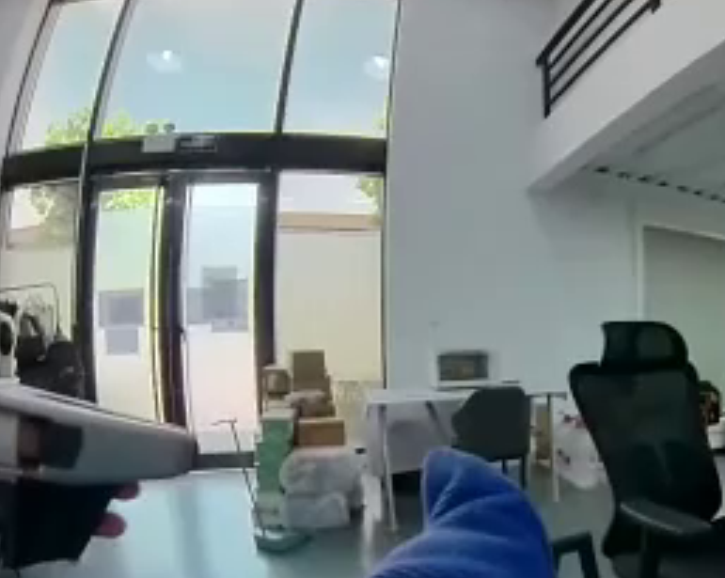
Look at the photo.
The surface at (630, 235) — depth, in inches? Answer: 134.1
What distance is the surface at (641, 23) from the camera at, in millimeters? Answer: 1863
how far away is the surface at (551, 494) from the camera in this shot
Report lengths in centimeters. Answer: 236.4
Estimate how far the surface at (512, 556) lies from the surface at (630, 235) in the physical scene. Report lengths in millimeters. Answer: 4115
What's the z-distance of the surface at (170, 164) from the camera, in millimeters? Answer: 3736
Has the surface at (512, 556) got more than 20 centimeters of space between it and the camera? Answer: Nope.
